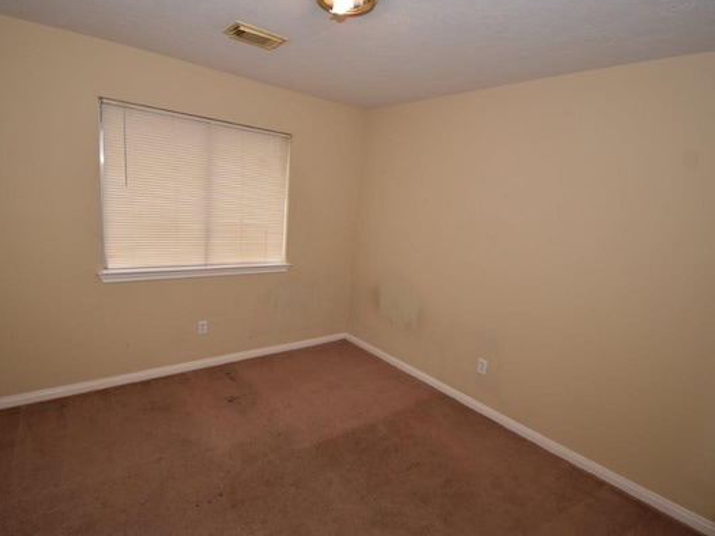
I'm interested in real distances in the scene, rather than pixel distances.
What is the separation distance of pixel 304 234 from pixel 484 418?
7.33 ft

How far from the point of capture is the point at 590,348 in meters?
2.39

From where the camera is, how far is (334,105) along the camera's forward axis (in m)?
3.63

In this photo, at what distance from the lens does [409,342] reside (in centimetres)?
357

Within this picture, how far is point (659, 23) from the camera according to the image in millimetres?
1723

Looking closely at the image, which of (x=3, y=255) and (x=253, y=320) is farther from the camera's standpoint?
(x=253, y=320)

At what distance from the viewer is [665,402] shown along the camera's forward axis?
2.13 m

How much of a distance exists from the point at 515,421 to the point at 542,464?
0.37 meters

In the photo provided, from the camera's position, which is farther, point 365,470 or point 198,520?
point 365,470

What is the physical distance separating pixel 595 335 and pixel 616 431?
1.88ft

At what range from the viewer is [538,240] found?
102 inches

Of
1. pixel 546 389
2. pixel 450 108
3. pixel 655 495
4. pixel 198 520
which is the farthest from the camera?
pixel 450 108

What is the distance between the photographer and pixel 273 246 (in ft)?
11.7

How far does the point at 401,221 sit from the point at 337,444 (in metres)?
2.02

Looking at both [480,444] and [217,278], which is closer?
[480,444]

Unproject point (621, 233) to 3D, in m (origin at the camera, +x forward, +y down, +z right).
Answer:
(2.23, -0.20, 1.51)

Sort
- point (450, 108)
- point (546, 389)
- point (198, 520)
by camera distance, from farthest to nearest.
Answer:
point (450, 108) → point (546, 389) → point (198, 520)

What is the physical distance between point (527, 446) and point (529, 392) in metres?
0.36

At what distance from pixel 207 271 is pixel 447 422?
2.24 metres

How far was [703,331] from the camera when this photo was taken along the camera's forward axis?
2.00m

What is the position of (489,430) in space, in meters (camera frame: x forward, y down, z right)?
(2.76, 1.17, 0.94)

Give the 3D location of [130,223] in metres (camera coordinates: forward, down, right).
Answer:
(2.75, -0.33, -1.69)

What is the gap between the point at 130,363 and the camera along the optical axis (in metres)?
2.91
